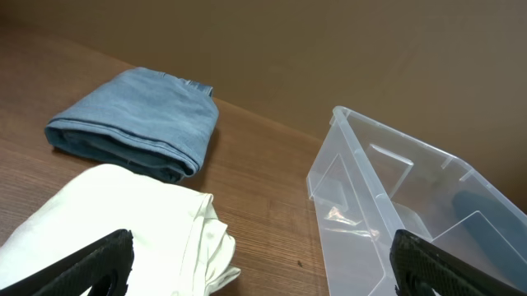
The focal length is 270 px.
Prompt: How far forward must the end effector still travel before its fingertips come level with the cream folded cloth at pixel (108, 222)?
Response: 7.8 cm

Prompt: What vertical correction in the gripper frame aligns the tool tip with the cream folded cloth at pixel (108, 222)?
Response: 6.1 cm down

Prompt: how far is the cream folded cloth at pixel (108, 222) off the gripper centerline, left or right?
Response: 11.3 cm to the left

